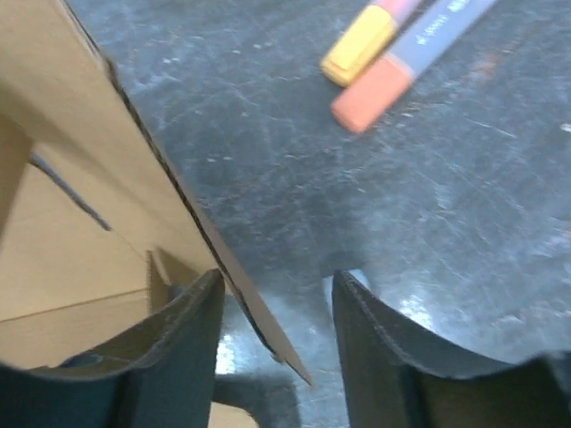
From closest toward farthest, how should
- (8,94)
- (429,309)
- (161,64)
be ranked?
1. (8,94)
2. (429,309)
3. (161,64)

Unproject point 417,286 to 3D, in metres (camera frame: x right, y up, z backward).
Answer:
(0.072, -0.040, -0.229)

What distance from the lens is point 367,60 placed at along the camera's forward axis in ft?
0.777

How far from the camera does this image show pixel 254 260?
0.806 ft

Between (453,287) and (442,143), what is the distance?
0.262 ft

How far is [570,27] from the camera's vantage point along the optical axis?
0.763 feet

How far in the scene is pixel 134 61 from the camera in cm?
27.6

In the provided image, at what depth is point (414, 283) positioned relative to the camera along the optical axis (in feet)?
0.752

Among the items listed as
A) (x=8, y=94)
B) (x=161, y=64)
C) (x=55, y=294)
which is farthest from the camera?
(x=161, y=64)

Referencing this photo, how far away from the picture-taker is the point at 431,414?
0.177 feet

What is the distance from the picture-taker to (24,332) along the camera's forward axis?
0.262 meters

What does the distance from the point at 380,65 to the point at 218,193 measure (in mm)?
118

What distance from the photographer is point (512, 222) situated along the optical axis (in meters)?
0.225

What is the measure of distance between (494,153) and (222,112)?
16.0cm

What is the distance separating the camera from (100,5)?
0.940 ft

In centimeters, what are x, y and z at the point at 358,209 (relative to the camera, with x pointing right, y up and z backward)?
(4.1, 0.3, -23.9)

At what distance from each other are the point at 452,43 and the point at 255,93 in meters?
0.117

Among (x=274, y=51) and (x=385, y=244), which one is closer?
(x=385, y=244)

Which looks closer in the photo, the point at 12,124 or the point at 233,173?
the point at 12,124

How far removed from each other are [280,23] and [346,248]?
0.146 m

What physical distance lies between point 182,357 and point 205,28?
0.779 feet

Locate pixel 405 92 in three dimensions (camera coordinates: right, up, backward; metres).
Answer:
(0.069, 0.070, -0.243)
